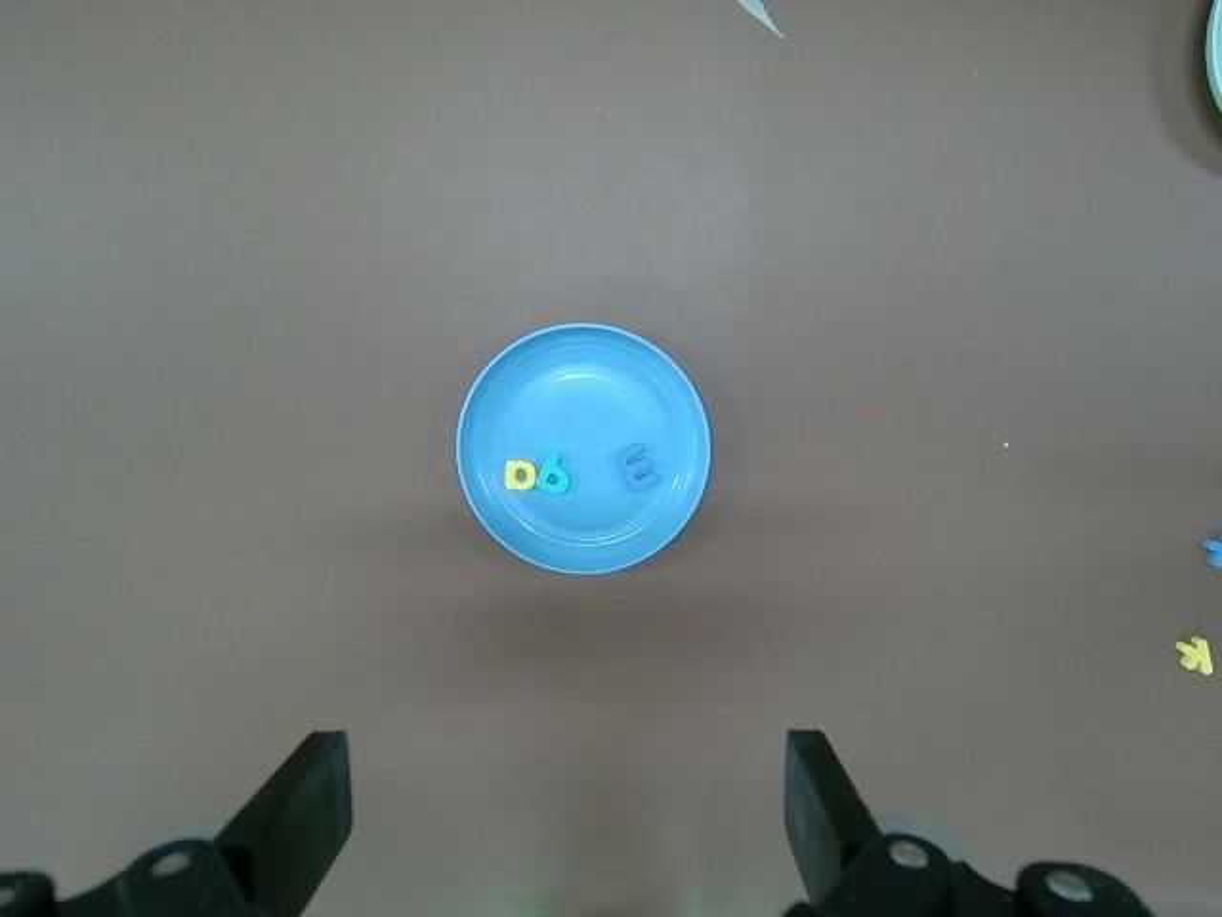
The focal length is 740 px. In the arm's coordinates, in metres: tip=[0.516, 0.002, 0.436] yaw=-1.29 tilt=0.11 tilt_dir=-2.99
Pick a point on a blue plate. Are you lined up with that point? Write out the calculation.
Blue plate: pixel (583, 425)
Where the gripper would land: (611, 437)
Error right in the picture ≈ -0.023 m
Error up in the picture ≈ 0.011 m
Picture right, in the arm's axes = (cos(yaw), sin(yaw)) = (cos(-1.29), sin(-1.29)) = (0.277, -0.961)
Picture up, in the arm's axes = (-sin(yaw), cos(yaw)) = (0.961, 0.277)
Move = error right × picture right + error up × picture up = -0.023 × (0.277, -0.961) + 0.011 × (0.961, 0.277) = (0.004, 0.025) m
Target = tip + move = (0.516, 0.002) + (0.004, 0.025) = (0.520, 0.027) m
Distance to move = √(0.004² + 0.025²) = 0.025 m
Lined up (within 0.02 m)? 0.025 ≥ 0.02, so no
